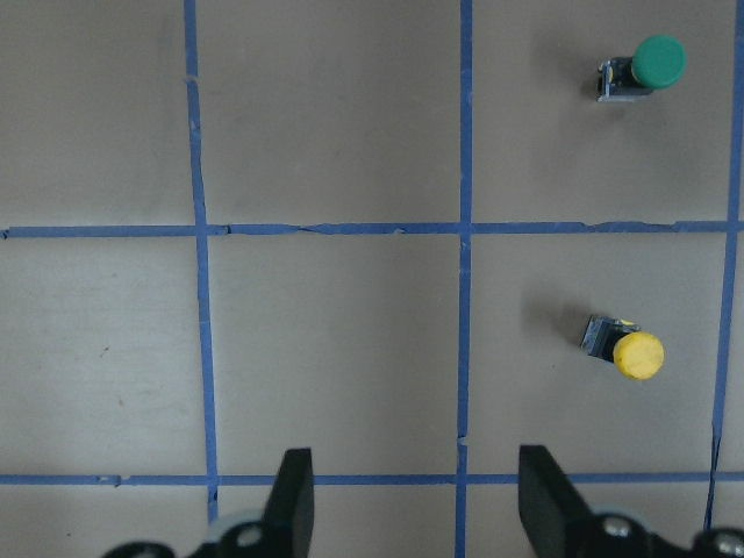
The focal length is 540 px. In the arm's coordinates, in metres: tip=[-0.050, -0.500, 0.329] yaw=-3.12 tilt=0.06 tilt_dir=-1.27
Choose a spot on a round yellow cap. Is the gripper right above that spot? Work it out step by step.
Round yellow cap: pixel (639, 351)
Where the gripper would land: (394, 321)
Gap right in the picture ≈ 0.189 m
Gap up in the picture ≈ -0.017 m
Picture right, in the arm's axes = (cos(yaw), sin(yaw)) = (cos(-3.12), sin(-3.12)) = (-1.000, -0.022)
Picture up, in the arm's axes = (-sin(yaw), cos(yaw)) = (0.022, -1.000)
Move = gap right · picture right + gap up · picture up = 0.189 · (-1.000, -0.022) + (-0.017) · (0.022, -1.000) = (-0.189, 0.013) m
New position = tip + move = (-0.050, -0.500) + (-0.189, 0.013) = (-0.239, -0.487) m
Length of the move = √((-0.189)² + 0.013²) = 0.189 m
Lined up (within 0.02 m)? 0.189 ≥ 0.02, so no
